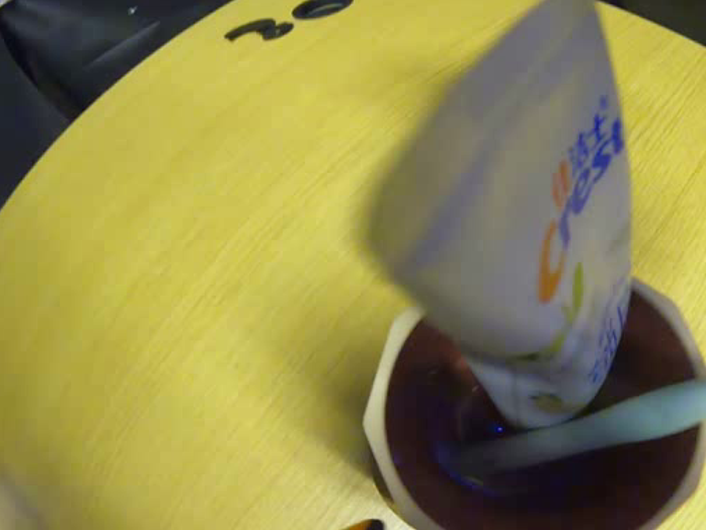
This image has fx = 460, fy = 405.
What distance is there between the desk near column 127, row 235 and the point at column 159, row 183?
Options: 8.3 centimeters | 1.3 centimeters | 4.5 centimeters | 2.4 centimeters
4.5 centimeters
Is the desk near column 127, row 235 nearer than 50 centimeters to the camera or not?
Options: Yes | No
Yes
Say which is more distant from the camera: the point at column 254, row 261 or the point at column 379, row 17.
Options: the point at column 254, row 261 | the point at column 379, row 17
the point at column 379, row 17
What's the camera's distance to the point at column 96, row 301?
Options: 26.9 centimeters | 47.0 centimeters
26.9 centimeters
